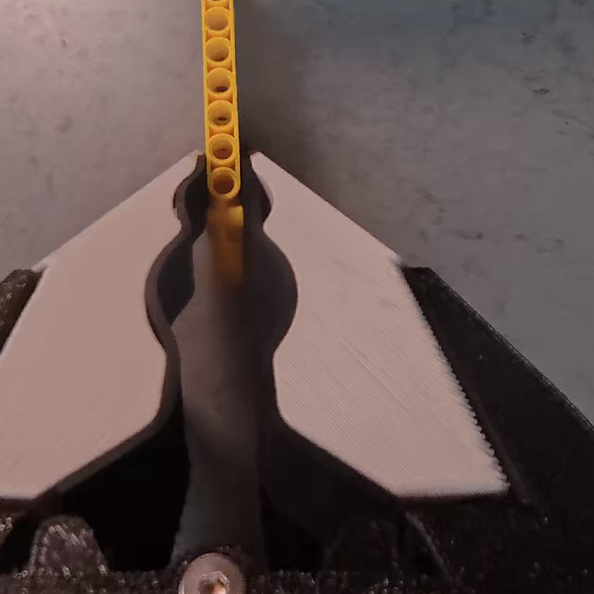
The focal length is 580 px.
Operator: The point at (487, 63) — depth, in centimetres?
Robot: 15.1
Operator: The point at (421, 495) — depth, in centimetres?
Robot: 7.0
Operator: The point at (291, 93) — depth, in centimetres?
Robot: 15.3
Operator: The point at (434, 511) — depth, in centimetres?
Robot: 6.9
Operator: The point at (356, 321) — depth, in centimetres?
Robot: 9.0
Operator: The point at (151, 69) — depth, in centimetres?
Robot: 15.5
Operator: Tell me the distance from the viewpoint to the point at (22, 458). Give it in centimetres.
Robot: 6.7
